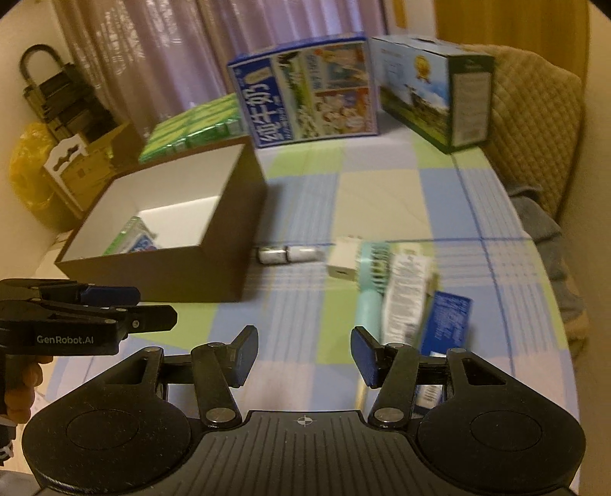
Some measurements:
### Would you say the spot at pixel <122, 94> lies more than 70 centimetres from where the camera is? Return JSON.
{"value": true}

